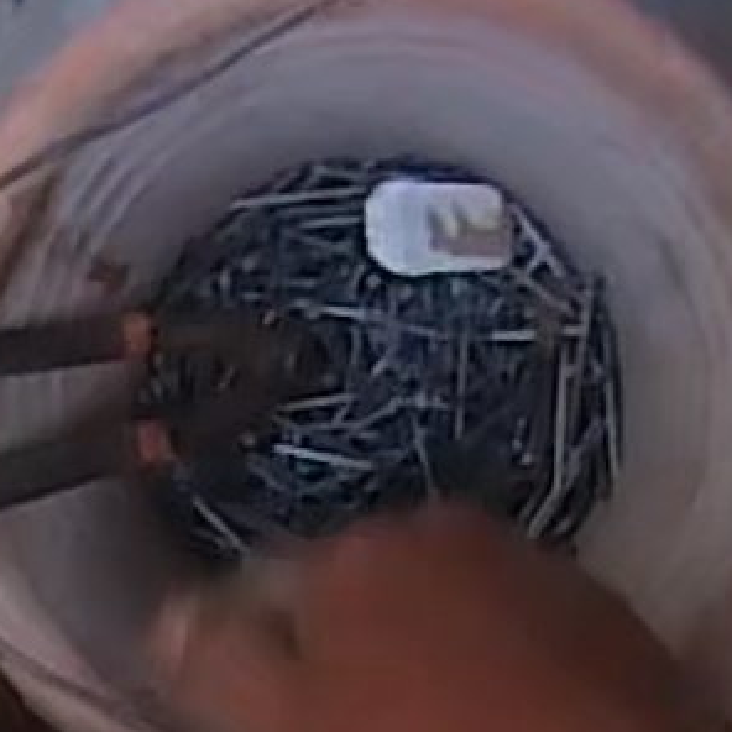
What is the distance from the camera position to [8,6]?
686 mm

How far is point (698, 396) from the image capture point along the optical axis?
57.7 centimetres

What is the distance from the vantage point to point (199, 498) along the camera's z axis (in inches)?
24.84

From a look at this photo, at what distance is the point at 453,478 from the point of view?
0.637 m

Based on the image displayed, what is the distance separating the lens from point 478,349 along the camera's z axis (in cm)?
64.3

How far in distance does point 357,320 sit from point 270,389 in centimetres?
3.8

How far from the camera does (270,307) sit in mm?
633

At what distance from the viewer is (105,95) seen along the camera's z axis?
1.732 ft

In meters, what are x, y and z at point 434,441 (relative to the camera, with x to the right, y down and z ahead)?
(0.023, 0.025, 0.637)

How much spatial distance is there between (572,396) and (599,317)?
2.8 centimetres

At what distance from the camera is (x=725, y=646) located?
515 mm

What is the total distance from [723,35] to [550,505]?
0.185 meters

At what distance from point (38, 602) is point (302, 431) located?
141 millimetres

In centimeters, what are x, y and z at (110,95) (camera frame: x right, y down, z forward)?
(-7.1, -7.5, 52.7)

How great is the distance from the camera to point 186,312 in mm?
628

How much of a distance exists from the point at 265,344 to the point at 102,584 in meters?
0.105

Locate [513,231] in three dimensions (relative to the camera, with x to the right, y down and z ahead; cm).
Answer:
(5.1, -4.6, 64.9)
